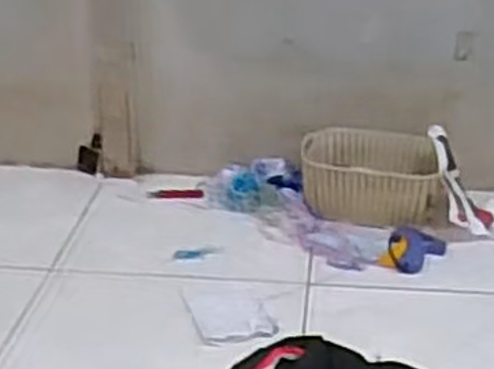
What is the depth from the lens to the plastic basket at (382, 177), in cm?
164.3
